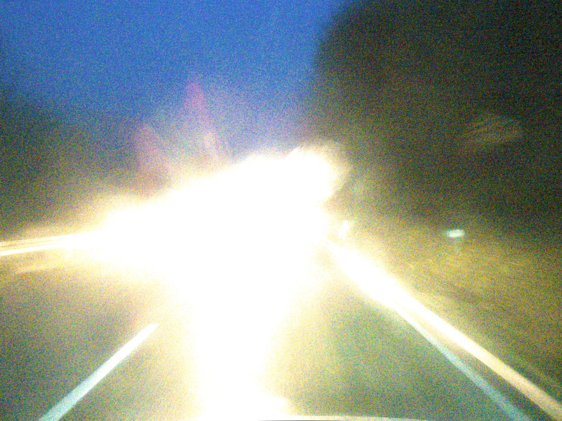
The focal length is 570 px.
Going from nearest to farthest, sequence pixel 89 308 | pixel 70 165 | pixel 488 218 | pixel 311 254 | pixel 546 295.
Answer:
pixel 546 295 → pixel 89 308 → pixel 488 218 → pixel 311 254 → pixel 70 165

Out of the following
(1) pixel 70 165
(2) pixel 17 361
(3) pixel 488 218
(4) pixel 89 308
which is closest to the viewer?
(2) pixel 17 361

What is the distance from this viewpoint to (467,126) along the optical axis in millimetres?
18934

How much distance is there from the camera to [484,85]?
18321 millimetres

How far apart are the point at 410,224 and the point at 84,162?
2086 cm

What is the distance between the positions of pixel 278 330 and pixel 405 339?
1.54m

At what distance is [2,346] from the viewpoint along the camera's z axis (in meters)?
6.20

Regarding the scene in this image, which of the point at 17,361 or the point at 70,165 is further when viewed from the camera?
the point at 70,165

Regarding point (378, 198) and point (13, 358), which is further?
point (378, 198)

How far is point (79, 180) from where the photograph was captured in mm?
32817

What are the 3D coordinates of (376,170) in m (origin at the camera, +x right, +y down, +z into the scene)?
(7.81, -3.15, 46.11)

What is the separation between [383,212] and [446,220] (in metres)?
14.2

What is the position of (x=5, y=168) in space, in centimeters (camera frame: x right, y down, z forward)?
(-2081, -304, 4372)

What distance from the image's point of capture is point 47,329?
705 centimetres

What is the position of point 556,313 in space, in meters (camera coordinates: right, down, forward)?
(3.53, 1.26, 7.17)

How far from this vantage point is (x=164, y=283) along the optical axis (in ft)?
37.5

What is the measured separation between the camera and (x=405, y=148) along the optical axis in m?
31.1

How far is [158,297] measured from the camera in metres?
9.54

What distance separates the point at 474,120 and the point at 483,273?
8203 millimetres

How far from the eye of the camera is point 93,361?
5.65 metres

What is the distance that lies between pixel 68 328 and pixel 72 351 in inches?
44.6

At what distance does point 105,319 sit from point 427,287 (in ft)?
18.3

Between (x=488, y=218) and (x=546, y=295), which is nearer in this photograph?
(x=546, y=295)
